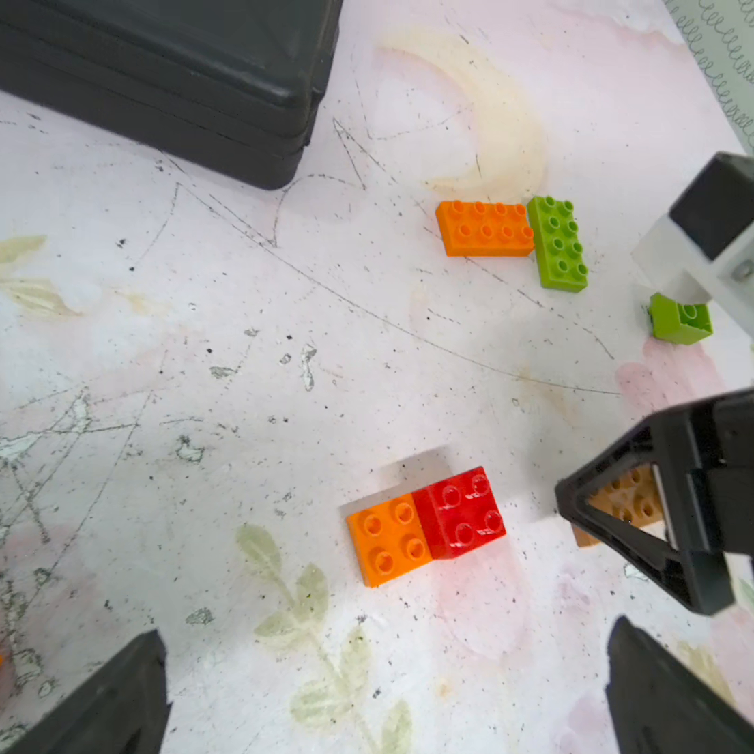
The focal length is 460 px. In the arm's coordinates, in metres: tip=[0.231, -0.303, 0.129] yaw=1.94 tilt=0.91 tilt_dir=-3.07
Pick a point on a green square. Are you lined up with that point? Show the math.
Green square: at (560, 263)
Going straight down, the gripper lands at: (295, 628)
Error right in the image ≈ 0.159 m
Error up in the image ≈ 0.205 m
Image right, in the arm's axes = (cos(yaw), sin(yaw)) = (cos(1.94), sin(1.94)) = (-0.361, 0.933)
Image up, in the arm's axes = (-sin(yaw), cos(yaw)) = (-0.933, -0.361)
Move = error right × image right + error up × image up = 0.159 × (-0.361, 0.933) + 0.205 × (-0.933, -0.361) = (-0.249, 0.074) m
New position = tip + move = (0.231, -0.303) + (-0.249, 0.074) = (-0.018, -0.229) m
Distance to move = √((-0.249)² + 0.074²) = 0.260 m
Lined up (within 0.02 m)? 0.260 ≥ 0.02, so no
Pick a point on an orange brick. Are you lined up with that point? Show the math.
Orange brick: at (387, 535)
Going straight down, the gripper lands at: (295, 628)
Error right in the image ≈ 0.039 m
Error up in the image ≈ 0.036 m
Image right, in the arm's axes = (cos(yaw), sin(yaw)) = (cos(1.94), sin(1.94)) = (-0.361, 0.933)
Image up, in the arm's axes = (-sin(yaw), cos(yaw)) = (-0.933, -0.361)
Move = error right × image right + error up × image up = 0.039 × (-0.361, 0.933) + 0.036 × (-0.933, -0.361) = (-0.048, 0.023) m
New position = tip + move = (0.231, -0.303) + (-0.048, 0.023) = (0.183, -0.280) m
Distance to move = √((-0.048)² + 0.023²) = 0.053 m
Lined up (within 0.02 m)? 0.053 ≥ 0.02, so no
